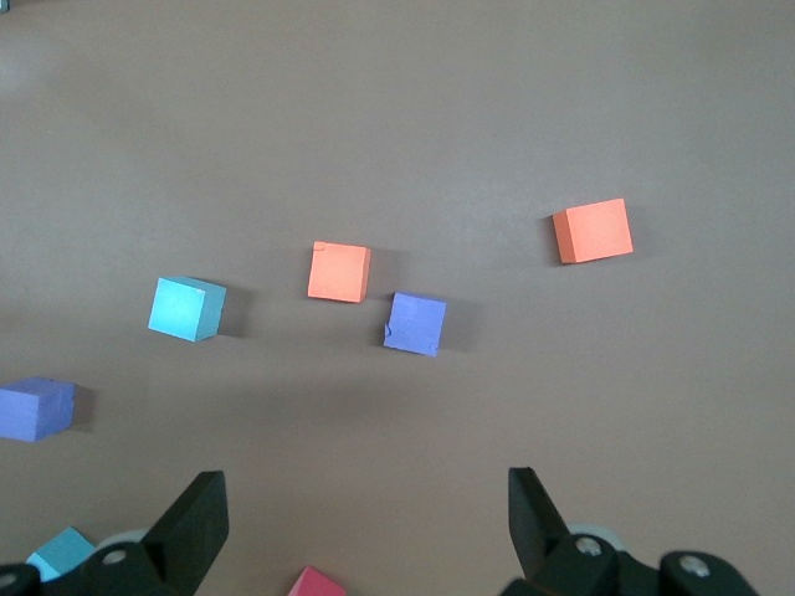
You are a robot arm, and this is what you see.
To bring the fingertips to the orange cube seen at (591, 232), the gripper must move 0.220m to the right, 0.091m up and 0.362m forward.
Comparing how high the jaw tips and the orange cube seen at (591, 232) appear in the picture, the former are lower.
